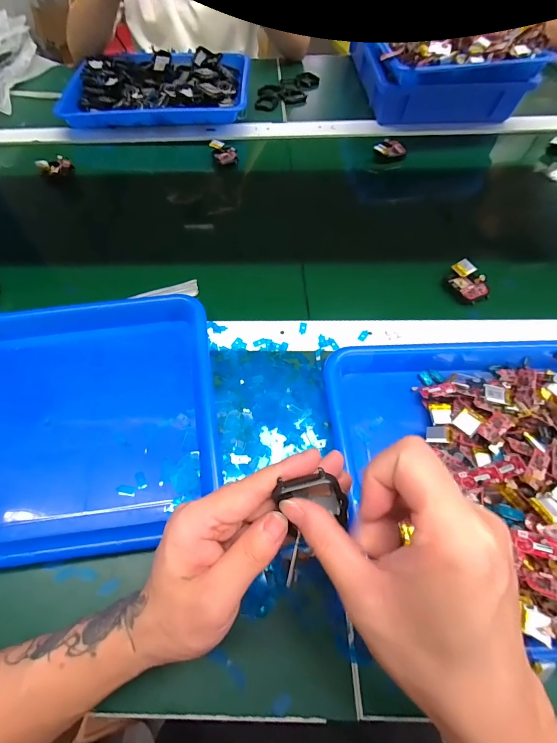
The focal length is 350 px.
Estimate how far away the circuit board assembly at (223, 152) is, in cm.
57.1
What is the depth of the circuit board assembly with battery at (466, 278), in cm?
42.0
